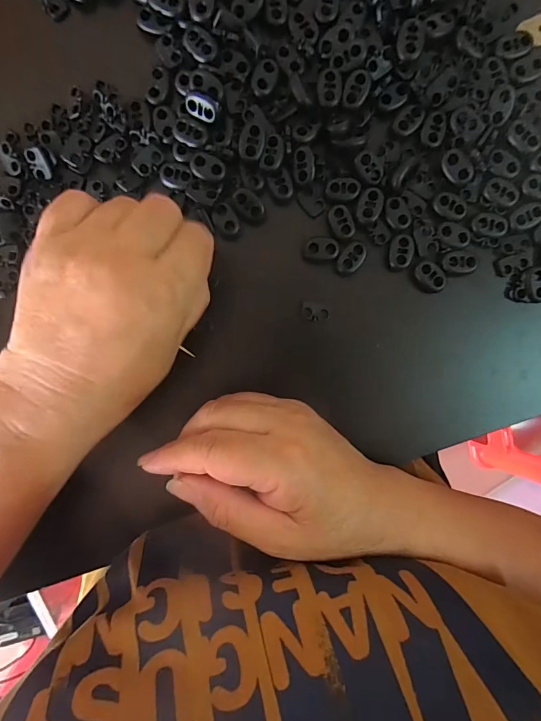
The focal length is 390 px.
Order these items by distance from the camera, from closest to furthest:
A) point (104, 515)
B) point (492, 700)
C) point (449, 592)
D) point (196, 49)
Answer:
point (492, 700) < point (449, 592) < point (196, 49) < point (104, 515)

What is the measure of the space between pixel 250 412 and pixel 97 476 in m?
0.192

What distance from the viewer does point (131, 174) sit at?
0.227m

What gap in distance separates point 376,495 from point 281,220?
169 mm

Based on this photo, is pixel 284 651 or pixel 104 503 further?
pixel 104 503

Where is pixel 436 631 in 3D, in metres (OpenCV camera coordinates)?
(0.069, 0.113, 0.162)

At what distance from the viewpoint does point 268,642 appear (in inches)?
6.53

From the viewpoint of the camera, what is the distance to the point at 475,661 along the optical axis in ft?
0.505

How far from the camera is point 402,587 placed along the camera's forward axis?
0.177 metres

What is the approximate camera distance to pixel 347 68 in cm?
21.7

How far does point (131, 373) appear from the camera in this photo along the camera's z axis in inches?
6.80

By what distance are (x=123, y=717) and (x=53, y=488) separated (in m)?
0.097

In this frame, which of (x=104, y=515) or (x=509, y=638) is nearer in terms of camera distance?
(x=509, y=638)

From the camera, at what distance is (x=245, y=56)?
8.72 inches

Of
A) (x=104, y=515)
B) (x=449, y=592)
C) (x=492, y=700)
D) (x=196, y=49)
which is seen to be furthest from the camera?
(x=104, y=515)

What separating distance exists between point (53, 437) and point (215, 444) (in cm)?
6.9

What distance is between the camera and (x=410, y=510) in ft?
0.668

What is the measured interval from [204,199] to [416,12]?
0.519 ft

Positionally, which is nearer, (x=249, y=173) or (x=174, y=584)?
(x=174, y=584)

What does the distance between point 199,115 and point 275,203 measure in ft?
0.206

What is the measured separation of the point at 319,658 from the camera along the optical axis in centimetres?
16.1

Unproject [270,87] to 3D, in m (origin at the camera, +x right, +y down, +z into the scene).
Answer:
(0.000, -0.156, 0.222)

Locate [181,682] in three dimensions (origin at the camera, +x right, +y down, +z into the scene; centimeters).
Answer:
(-3.7, 13.3, 16.0)
